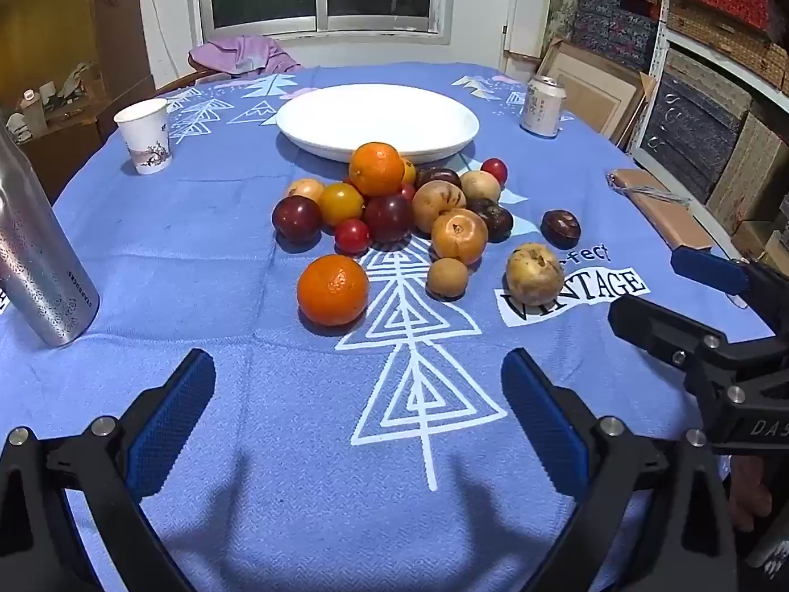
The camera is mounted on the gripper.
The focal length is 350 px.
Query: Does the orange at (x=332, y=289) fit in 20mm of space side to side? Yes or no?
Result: no
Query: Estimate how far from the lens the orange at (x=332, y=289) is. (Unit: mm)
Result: 207mm
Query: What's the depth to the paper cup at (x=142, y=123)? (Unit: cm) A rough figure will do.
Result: 34cm
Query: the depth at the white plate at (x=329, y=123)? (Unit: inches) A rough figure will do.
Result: 18in
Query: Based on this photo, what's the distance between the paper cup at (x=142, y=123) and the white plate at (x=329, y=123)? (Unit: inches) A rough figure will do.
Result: 10in
